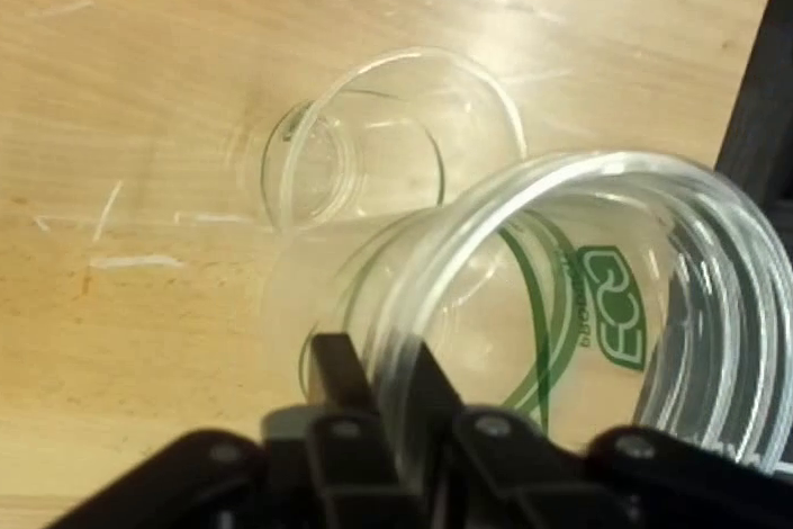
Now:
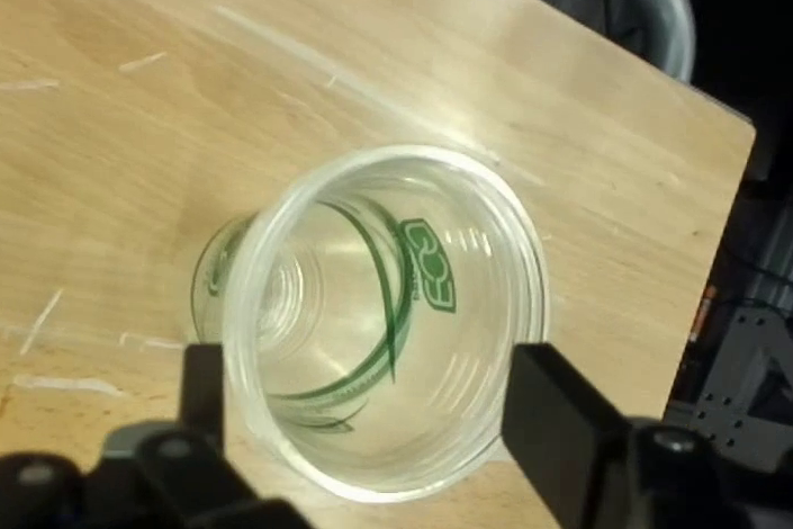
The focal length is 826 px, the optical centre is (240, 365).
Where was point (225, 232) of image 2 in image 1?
[255, 112]
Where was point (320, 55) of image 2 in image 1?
out of view
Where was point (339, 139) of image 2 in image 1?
[351, 9]
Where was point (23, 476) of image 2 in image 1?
on the gripper
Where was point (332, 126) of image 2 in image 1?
out of view
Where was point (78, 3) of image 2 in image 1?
out of view
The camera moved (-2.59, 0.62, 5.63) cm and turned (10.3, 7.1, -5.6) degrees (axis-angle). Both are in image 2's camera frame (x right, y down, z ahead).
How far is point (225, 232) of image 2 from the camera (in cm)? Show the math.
In image 1: (255, 112)
Lens distortion: small
Corrected for the turn = (255, 112) rotated by (-10.3, -7.1, 5.6) degrees = (170, 264)
Parallax in x = 170 - 225 = -55 px
Pixels from centre = 170 - 240 = -70 px
Depth = (focal length * move right - pixels from centre * move ahead) / parallax = (826 * (-2.59) - (-70) * 5.63) / (-55) = (-2139.34 - (-394.1)) / (-55) = -1745.24 / (-55) = 31.7 cm
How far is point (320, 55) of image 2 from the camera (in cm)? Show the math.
In image 1: out of view, so can't triangulate
Estimated depth ≈ 32.5 cm
